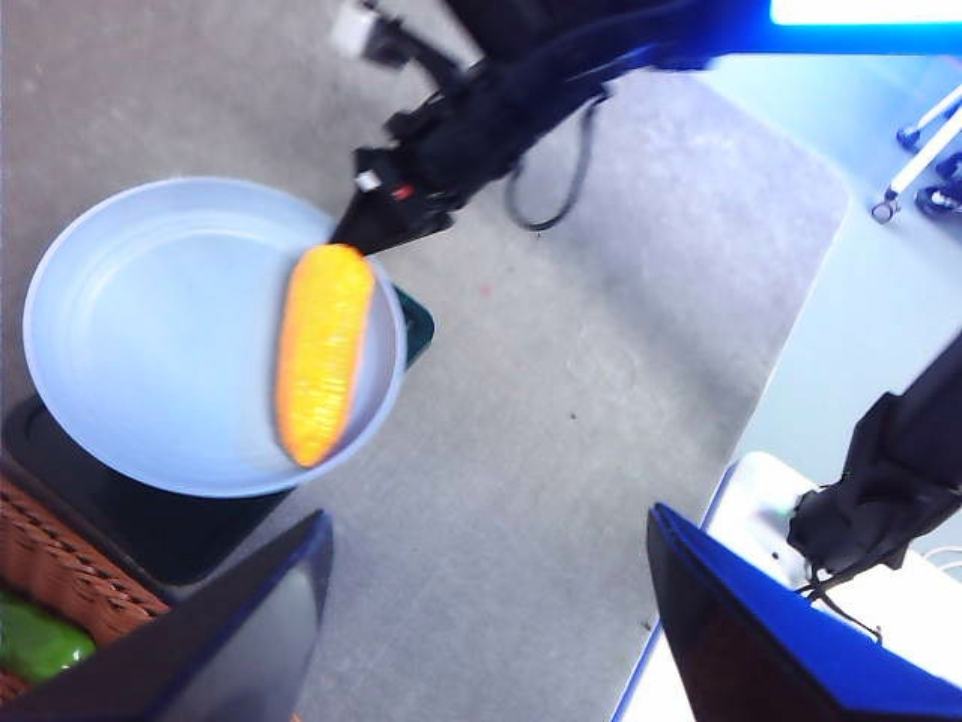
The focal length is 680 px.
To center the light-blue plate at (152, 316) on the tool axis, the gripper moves 210mm left and 51mm down.
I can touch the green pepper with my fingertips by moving 228mm left, 184mm down and 167mm forward.
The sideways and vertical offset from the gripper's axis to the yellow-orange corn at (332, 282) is 97mm left and 28mm down.
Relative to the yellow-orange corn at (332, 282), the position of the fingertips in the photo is lower.
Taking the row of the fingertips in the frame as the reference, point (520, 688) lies below it.
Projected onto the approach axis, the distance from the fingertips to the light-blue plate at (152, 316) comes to 299mm.
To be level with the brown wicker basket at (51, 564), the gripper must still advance 193mm.
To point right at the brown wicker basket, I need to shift 231mm left and 153mm down.
